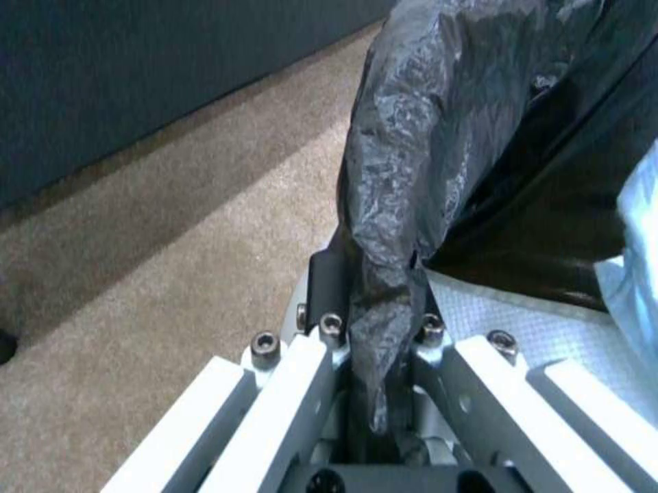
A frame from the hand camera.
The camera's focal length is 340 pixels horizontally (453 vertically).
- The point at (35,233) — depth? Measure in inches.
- 16.7 in
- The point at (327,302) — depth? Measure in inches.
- 4.1 in
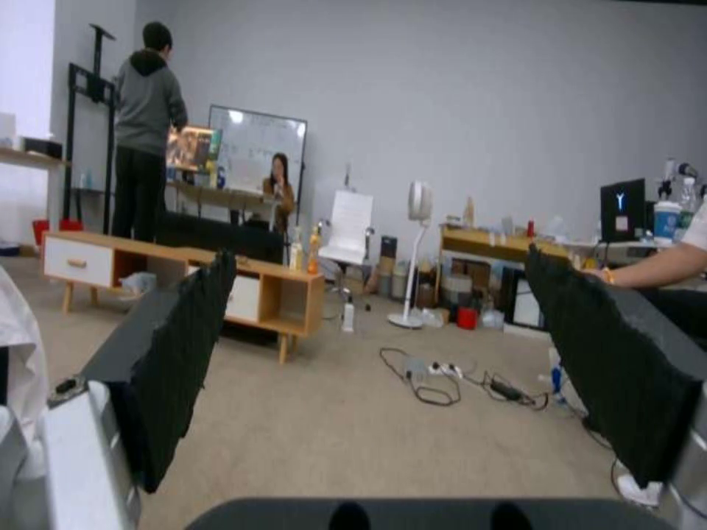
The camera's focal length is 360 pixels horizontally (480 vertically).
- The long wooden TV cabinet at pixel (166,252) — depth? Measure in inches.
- 83.3 in
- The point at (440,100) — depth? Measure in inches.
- 186.0 in
